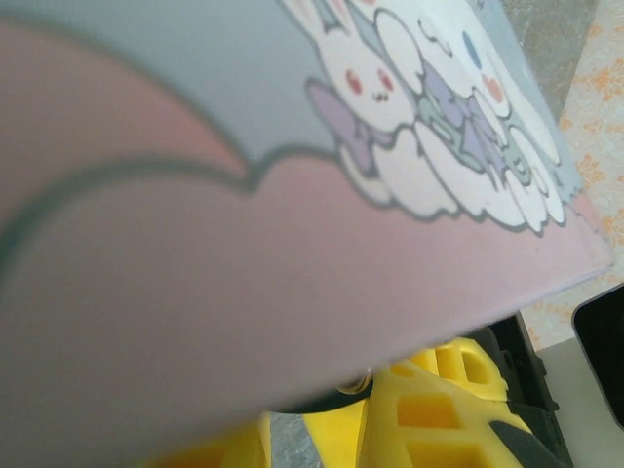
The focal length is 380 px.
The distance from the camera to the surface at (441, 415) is 7.1 cm.
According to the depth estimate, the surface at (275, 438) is 26.1 cm from the camera.
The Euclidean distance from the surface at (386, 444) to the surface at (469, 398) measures 2.0 cm.
